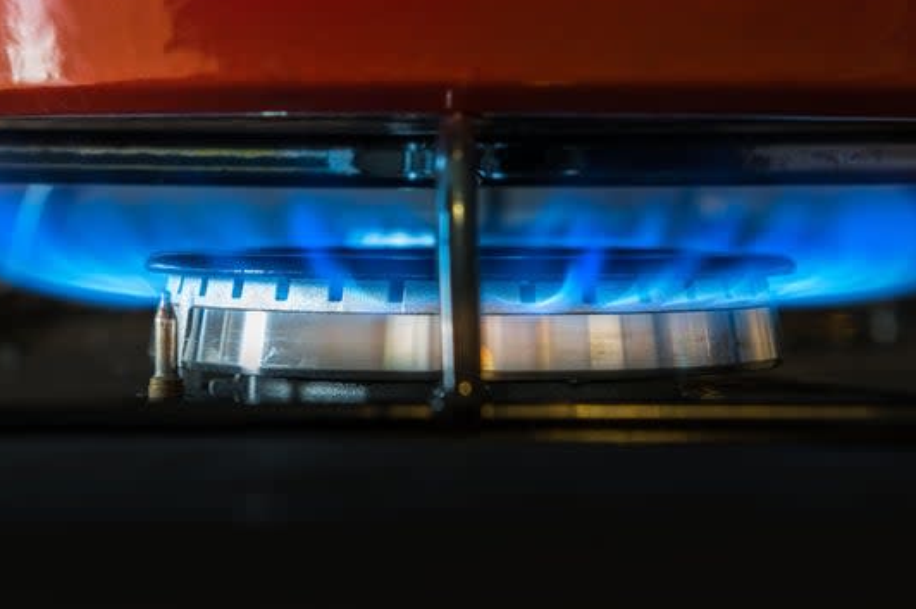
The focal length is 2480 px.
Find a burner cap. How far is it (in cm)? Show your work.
Pixel: (498, 272)
Edge pixels: (148, 267), (789, 272)
Size in the image = sqrt((789 - 148)^2 + (272 - 267)^2) = 641 px
True size ≈ 8.7 cm
Depth = focal length * true size / size in the image = 2480 * 8.7 / 641 = 33.7 cm
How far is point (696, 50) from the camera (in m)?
0.309
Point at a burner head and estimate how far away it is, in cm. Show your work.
Pixel: (515, 298)
Edge pixels: (176, 303), (773, 319)
Size in the image = sqrt((773 - 176)^2 + (319 - 303)^2) = 597 px
True size ≈ 8.0 cm
Depth = focal length * true size / size in the image = 2480 * 8.0 / 597 = 33.2 cm
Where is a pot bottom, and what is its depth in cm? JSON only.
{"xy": [553, 104], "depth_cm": 31.2}
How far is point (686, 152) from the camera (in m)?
0.345
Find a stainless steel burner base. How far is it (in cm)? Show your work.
Pixel: (501, 343)
Edge pixels: (183, 343), (775, 343)
Size in the image = 775 - 183 = 592 px
True size ≈ 7.9 cm
Depth = focal length * true size / size in the image = 2480 * 7.9 / 592 = 33.1 cm
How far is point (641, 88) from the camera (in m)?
0.310
